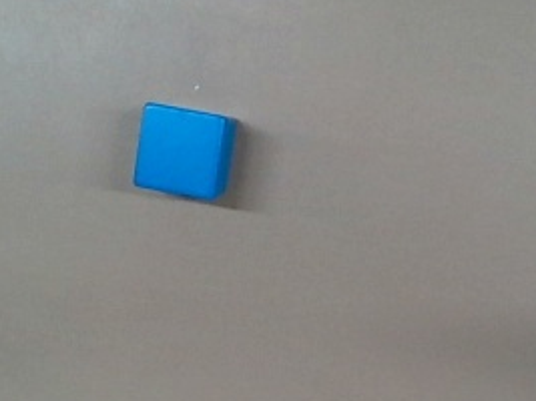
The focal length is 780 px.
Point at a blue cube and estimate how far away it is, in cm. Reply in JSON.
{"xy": [187, 153], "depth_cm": 46.0}
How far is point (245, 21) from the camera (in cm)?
48.9
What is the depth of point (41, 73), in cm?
50.0
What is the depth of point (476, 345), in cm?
52.1
